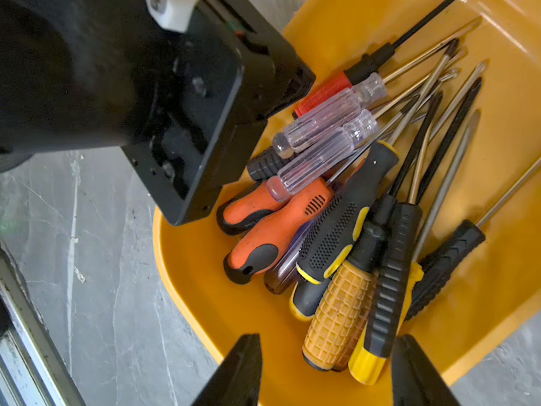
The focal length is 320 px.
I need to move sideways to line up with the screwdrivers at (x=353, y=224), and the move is 0.8 in to the right.
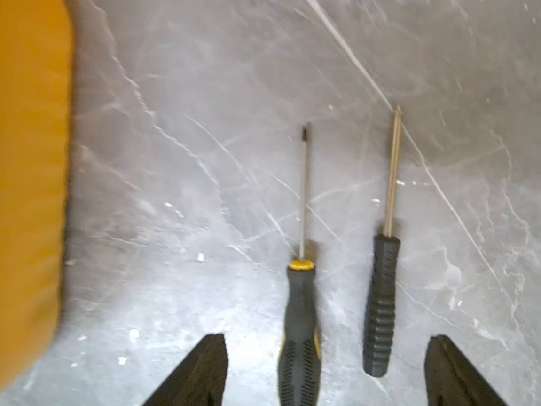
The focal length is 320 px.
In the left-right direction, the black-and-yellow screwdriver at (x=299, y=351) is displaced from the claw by 0.3 in to the left.
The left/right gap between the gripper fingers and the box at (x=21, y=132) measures 5.3 in to the left.
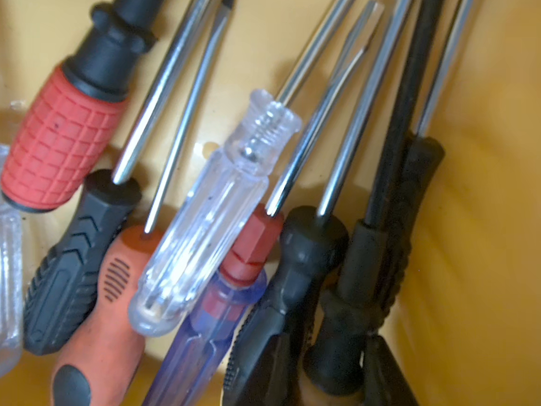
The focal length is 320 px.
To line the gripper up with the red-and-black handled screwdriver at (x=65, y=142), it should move 2.9 in to the left and 2.1 in up.
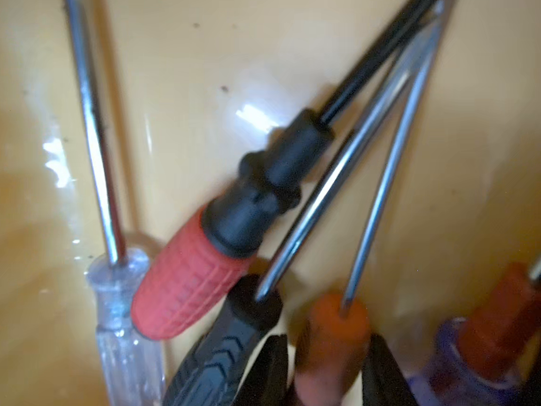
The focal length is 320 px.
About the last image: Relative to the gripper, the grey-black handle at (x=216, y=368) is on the left.
